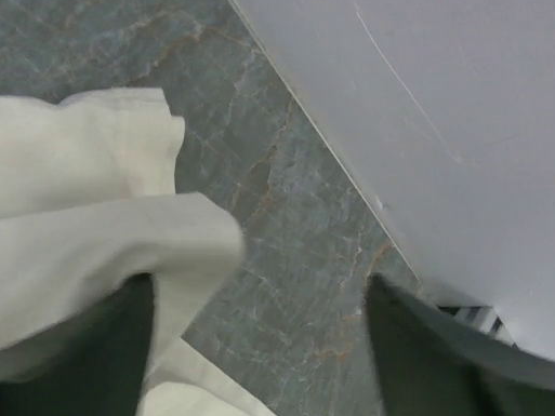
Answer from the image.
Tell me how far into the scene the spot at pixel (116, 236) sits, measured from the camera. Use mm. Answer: Looks like 182 millimetres.
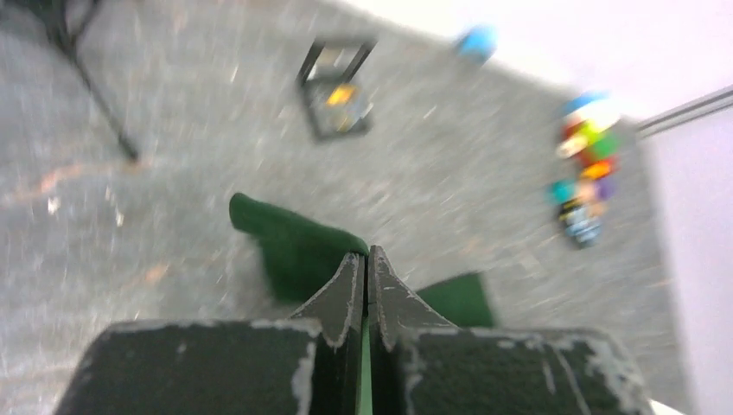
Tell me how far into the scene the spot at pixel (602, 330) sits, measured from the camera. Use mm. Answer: Looks like 566 millimetres.
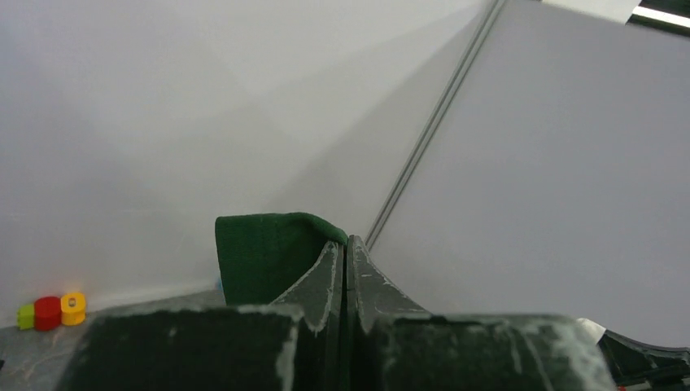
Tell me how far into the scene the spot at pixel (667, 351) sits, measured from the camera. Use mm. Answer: Looks like 440 millimetres.
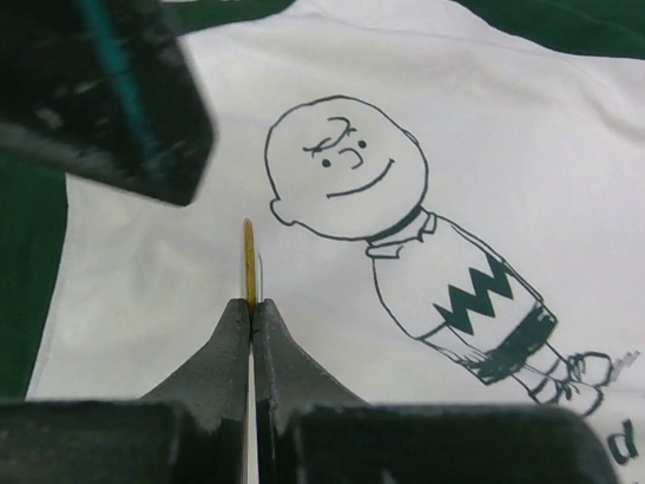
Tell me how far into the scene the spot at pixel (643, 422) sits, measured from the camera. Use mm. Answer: Looks like 247 millimetres.
